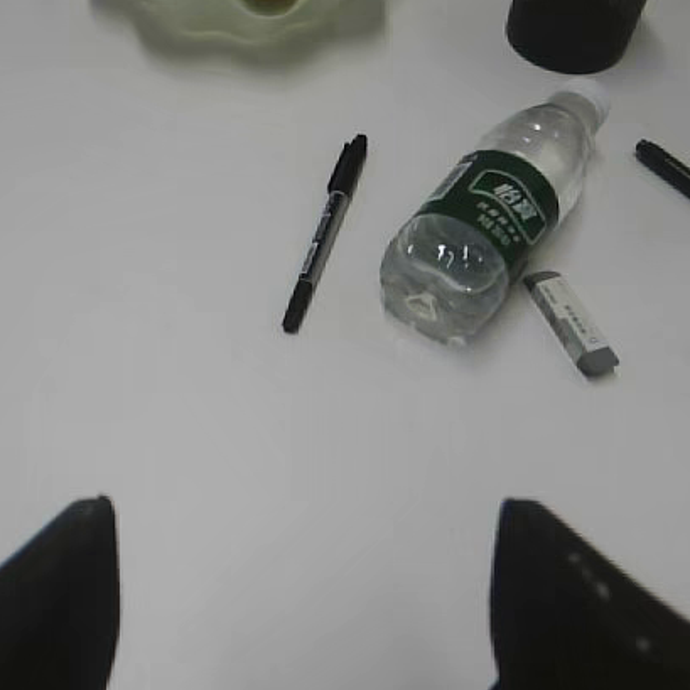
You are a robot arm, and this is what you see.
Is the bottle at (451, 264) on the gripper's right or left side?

Right

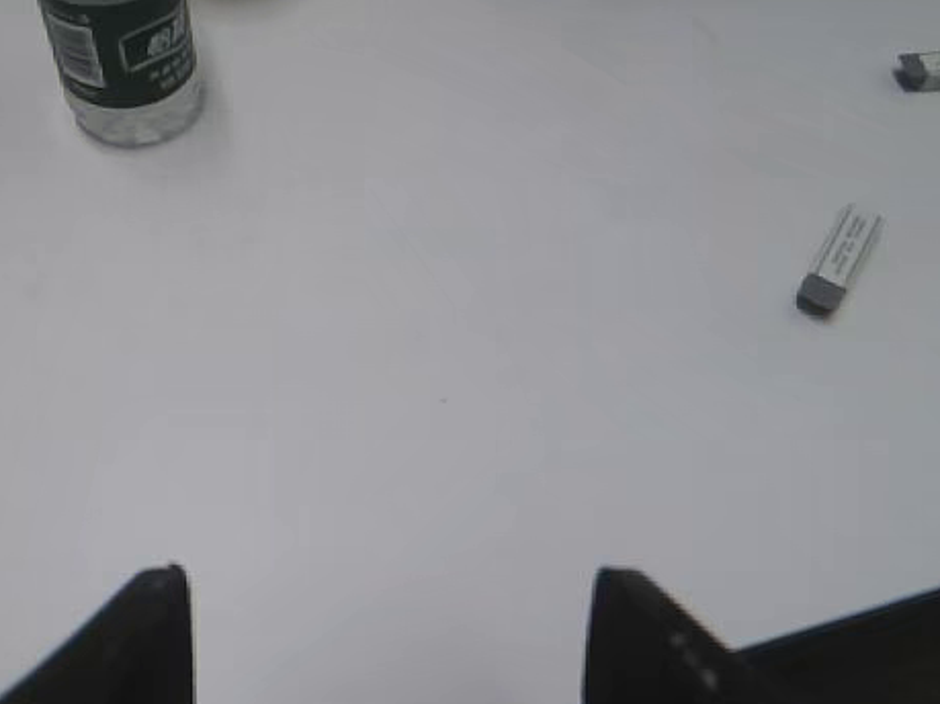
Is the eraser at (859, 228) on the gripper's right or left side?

Right

